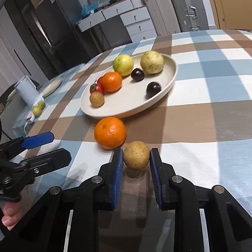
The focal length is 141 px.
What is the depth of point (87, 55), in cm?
186.4
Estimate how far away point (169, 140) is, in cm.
16.1
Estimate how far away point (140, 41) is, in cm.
49.8
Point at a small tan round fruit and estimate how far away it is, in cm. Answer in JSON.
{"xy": [136, 155], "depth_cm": 11.5}
